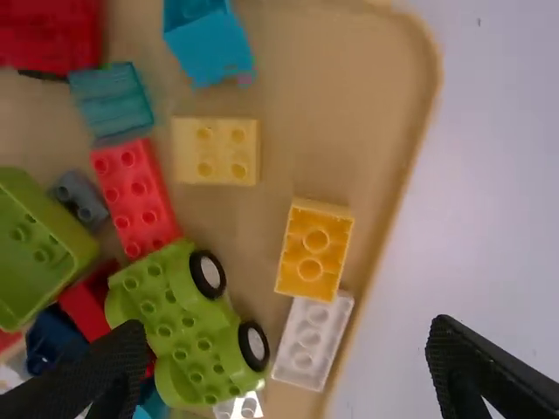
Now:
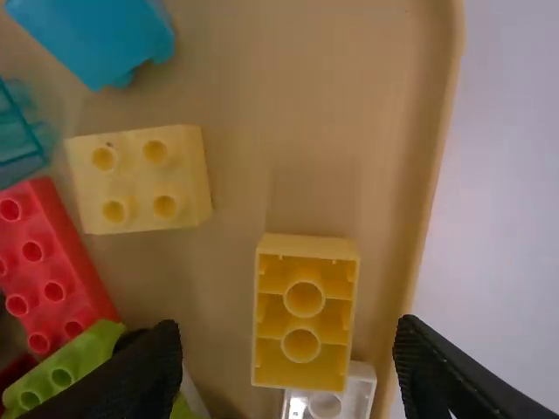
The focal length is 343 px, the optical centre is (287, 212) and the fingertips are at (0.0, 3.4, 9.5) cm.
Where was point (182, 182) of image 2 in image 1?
[252, 157]
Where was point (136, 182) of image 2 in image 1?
[222, 153]
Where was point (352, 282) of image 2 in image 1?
[347, 234]
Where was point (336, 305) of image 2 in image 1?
[336, 247]
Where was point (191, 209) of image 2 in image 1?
[254, 175]
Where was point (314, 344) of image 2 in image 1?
[318, 271]
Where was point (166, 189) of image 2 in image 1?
[240, 161]
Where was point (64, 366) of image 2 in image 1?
[156, 264]
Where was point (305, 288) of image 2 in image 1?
[318, 234]
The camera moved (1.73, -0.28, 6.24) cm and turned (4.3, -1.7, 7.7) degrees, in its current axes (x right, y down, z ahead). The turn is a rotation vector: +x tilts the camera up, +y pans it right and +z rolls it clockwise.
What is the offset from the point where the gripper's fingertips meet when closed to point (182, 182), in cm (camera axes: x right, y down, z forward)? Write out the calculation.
Match in image 1: (252, 157)
Lens distortion: small
Corrected for the turn = (252, 157) rotated by (-4.3, 1.7, -7.7) degrees = (257, 188)
Disparity in x = 257 - 182 = 75 px
Pixels from centre = 257 - 287 = -30 px
Depth = (focal length * move right - pixels from centre * move ahead) / disparity = (343 * 1.73 - (-30) * 6.24) / 75 = (593.39 - (-187.2)) / 75 = 780.59 / 75 = 10.4 cm
Right of the camera = (x - centre x) * depth / focal length = (182 - 287) * 10.4 / 343 = -3.2 cm
Down from the camera = (y - centre y) * depth / focal length = (182 - 212) * 10.4 / 343 = -0.9 cm
Offset = (right, down, depth) - fingertips = (-3.2, -0.9, 10.4) - (0.0, 3.4, 9.5) = (-3.2, -4.3, 0.9) cm
Between the fingers? no
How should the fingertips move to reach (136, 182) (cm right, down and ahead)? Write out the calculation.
Match in image 1: (222, 153)
Lens distortion: small
Corrected for the turn = (222, 153) rotated by (-4.3, 1.7, -7.7) degrees = (228, 188)
Disparity in x = 228 - 136 = 92 px
Pixels from centre = 228 - 287 = -59 px
Depth = (focal length * move right - pixels from centre * move ahead) / disparity = (343 * 1.73 - (-59) * 6.24) / 92 = (593.39 - (-368.16)) / 92 = 961.55 / 92 = 10.5 cm
Right of the camera = (x - centre x) * depth / focal length = (136 - 287) * 10.5 / 343 = -4.6 cm
Down from the camera = (y - centre y) * depth / focal length = (182 - 212) * 10.5 / 343 = -0.9 cm
Offset = (right, down, depth) - fingertips = (-4.6, -0.9, 10.5) - (0.0, 3.4, 9.5) = (-4.6, -4.3, 1.0) cm
Between the fingers? no
